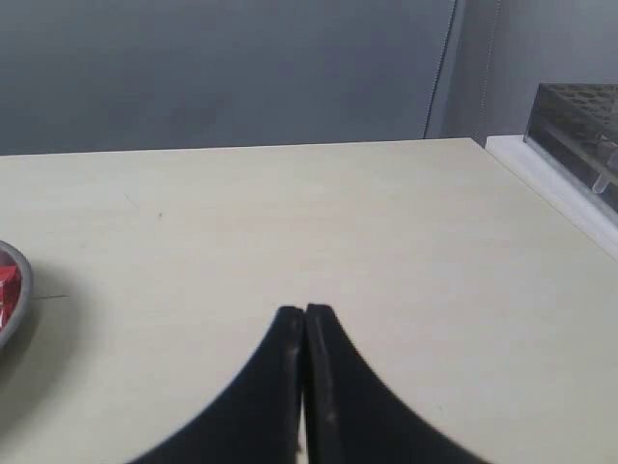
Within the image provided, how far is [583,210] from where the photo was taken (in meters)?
0.531

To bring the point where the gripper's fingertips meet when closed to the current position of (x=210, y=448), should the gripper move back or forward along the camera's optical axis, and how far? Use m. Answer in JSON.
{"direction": "back", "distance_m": 0.059}

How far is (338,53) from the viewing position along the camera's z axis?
87.4 centimetres

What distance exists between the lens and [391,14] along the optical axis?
0.859 metres

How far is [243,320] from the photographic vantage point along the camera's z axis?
1.263 ft

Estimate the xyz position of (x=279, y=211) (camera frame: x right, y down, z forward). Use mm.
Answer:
(-31, 0, 529)

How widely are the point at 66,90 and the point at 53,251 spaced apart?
46.2 cm

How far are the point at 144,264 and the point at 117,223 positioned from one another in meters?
0.082

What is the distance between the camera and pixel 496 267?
452mm

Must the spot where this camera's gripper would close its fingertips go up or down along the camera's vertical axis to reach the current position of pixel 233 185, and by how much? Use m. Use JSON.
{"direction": "up", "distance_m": 0.064}

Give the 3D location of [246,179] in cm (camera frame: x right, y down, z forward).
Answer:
(-7.5, -4.0, 59.0)

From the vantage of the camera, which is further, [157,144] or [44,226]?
[157,144]

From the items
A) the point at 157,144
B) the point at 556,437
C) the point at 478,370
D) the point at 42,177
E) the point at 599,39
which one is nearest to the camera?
the point at 556,437

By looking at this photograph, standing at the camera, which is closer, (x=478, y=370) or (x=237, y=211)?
(x=478, y=370)

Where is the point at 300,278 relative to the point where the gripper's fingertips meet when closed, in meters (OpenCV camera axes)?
(-0.006, 0.029, 0.311)

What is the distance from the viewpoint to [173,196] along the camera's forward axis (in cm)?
55.0

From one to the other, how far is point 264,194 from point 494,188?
0.281 metres

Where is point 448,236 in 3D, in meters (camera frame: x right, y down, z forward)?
(0.146, 0.026, 0.494)

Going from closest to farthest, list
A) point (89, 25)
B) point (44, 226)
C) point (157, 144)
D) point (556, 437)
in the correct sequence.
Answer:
1. point (556, 437)
2. point (44, 226)
3. point (89, 25)
4. point (157, 144)

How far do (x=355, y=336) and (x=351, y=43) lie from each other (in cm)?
64.2

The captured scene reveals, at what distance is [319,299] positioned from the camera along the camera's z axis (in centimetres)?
40.8

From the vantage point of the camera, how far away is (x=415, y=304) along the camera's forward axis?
40.4cm

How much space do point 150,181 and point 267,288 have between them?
0.248m

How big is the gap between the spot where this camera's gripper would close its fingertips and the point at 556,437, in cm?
26.8

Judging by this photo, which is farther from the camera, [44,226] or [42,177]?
[42,177]

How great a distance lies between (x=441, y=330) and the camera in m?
0.381

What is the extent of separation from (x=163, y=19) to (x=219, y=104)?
0.166 metres
